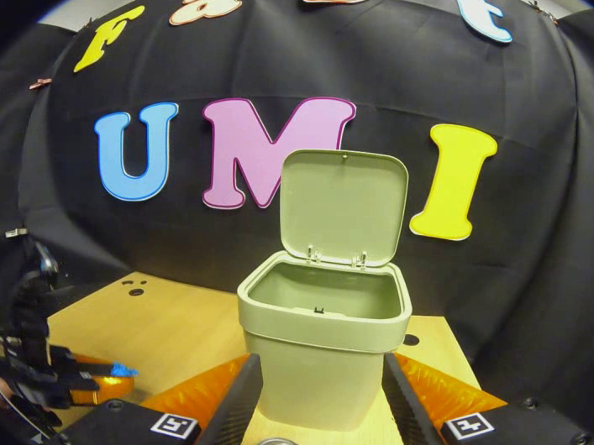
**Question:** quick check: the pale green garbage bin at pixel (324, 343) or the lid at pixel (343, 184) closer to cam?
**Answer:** the pale green garbage bin

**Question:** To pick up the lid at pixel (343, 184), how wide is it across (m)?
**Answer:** 0.192 m

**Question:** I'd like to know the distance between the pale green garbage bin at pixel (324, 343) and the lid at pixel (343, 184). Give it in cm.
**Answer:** 25.8 cm

